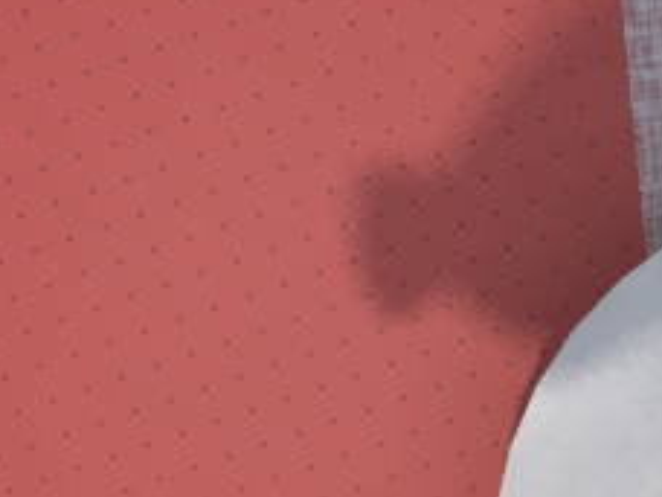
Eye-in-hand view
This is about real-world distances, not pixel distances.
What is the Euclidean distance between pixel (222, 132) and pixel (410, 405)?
10.6 centimetres
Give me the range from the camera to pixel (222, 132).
29.0 centimetres
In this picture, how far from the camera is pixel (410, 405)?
30.0 centimetres
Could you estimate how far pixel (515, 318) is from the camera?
29.1 centimetres
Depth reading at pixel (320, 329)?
29.9 centimetres
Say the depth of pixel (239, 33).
28.4 centimetres
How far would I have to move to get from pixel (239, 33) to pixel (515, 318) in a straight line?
12.5 centimetres
